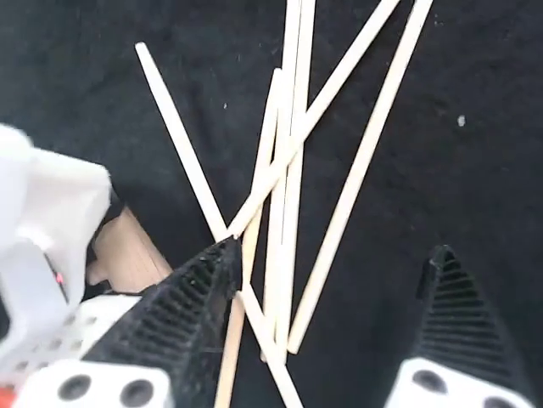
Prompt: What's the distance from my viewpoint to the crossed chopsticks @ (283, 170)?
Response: It's roughly 16.3 centimetres from the lens.

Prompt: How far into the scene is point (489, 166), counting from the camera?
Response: It's roughly 15.4 centimetres from the lens.

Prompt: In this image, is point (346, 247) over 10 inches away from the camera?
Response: No

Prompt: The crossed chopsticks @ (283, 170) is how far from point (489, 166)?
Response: Estimated: 8.2 centimetres.

